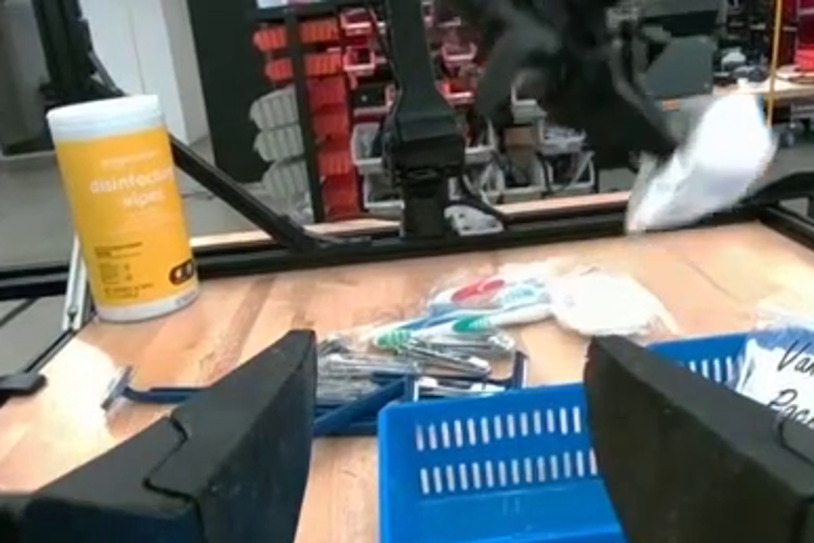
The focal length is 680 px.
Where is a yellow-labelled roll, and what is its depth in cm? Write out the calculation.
Position in the image: (112, 139)
Edges: (101, 103), (156, 314)
Apparent size = √((156 - 101)² + (314 - 103)²) = 218 px
Real size ≈ 20.9 cm
Distance = focal length · real size / apparent size = 680 · 20.9 / 218 = 65.2 cm
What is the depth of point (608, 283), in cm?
62.3
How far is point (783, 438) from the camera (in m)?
0.069
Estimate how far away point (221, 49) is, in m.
4.426
